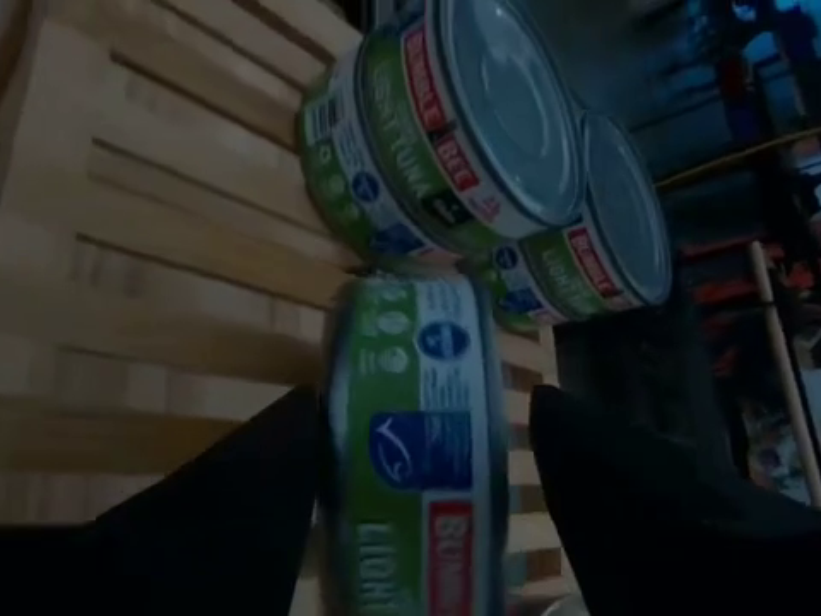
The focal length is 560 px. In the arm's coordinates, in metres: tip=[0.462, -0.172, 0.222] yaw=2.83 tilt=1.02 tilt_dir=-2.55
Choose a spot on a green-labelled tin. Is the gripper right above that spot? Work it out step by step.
Green-labelled tin: at (413, 449)
Where the gripper would land: (425, 405)
Gap right in the picture ≈ -0.013 m
Gap up in the picture ≈ -0.011 m
Picture right, in the arm's axes = (cos(yaw), sin(yaw)) = (cos(2.83), sin(2.83)) = (-0.952, 0.307)
Picture up, in the arm's axes = (-sin(yaw), cos(yaw)) = (-0.307, -0.952)
Move = gap right × picture right + gap up × picture up = -0.013 × (-0.952, 0.307) + (-0.011) × (-0.307, -0.952) = (0.016, 0.006) m
New position = tip + move = (0.462, -0.172) + (0.016, 0.006) = (0.478, -0.166) m
Length of the move = √(0.016² + 0.006²) = 0.017 m
Lined up (within 0.02 m)? 0.017 < 0.02, so yes
